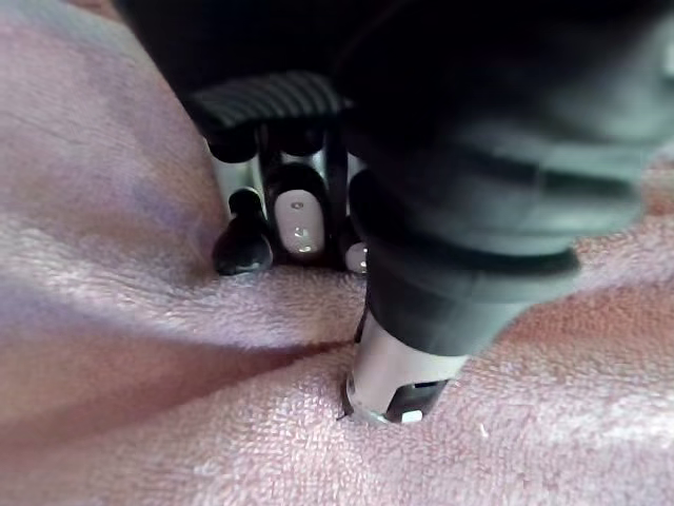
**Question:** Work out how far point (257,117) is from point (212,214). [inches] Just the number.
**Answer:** 2.6

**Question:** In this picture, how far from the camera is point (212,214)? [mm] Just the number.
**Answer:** 140

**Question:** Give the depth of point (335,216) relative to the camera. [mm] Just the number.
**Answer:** 121

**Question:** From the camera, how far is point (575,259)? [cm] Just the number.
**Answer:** 7.0

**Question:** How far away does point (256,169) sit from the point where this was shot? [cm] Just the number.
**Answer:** 11.4

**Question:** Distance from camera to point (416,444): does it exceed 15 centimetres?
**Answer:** No

